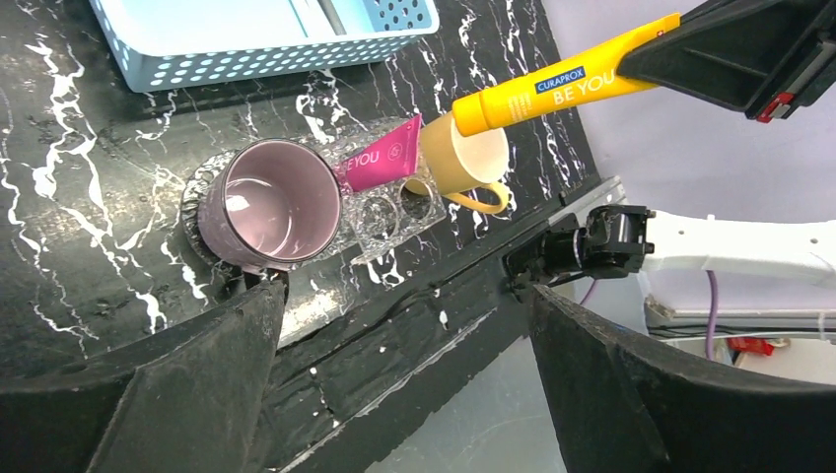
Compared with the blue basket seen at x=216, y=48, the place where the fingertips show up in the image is lower.
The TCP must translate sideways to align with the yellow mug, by 5 cm right.
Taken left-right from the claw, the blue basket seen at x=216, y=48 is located 13 cm left.
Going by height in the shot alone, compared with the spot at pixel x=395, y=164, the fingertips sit lower.
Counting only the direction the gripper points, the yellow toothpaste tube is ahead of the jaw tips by 18 cm.
